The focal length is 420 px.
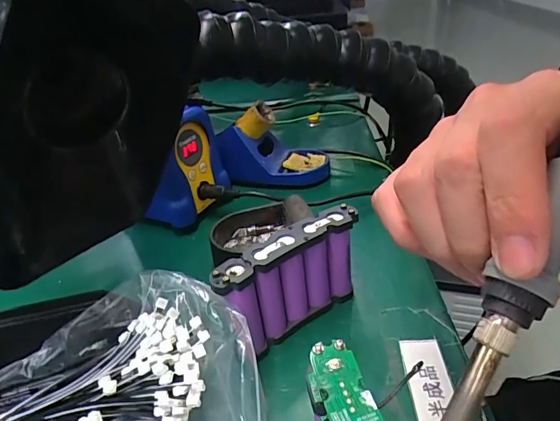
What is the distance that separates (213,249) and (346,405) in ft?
0.766

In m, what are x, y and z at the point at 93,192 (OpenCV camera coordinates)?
(-0.134, -0.013, 0.305)

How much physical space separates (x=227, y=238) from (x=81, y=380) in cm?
19.6

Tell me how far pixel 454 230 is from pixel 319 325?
195 mm

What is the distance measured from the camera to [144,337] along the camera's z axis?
0.803 feet

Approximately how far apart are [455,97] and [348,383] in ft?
3.148

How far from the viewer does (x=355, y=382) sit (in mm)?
175

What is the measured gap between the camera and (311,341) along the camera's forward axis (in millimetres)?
311

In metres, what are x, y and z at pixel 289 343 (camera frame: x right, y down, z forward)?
(0.007, 0.097, 0.310)

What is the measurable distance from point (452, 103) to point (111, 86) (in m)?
0.878

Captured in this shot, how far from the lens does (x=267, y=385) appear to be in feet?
0.924

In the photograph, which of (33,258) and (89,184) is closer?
(33,258)

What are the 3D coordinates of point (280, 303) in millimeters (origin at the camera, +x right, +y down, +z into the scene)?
(0, 65, 299)

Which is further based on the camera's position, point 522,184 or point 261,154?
point 261,154

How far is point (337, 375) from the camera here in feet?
0.586

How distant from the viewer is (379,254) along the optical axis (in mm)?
391

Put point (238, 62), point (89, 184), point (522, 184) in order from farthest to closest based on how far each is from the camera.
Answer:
point (238, 62), point (89, 184), point (522, 184)

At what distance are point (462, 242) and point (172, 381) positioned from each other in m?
0.157

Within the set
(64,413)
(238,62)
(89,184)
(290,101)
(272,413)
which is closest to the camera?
(64,413)

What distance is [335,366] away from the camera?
0.182 m

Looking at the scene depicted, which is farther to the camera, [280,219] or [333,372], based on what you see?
[280,219]

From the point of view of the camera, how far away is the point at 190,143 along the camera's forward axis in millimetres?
449

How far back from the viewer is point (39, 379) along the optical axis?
261mm
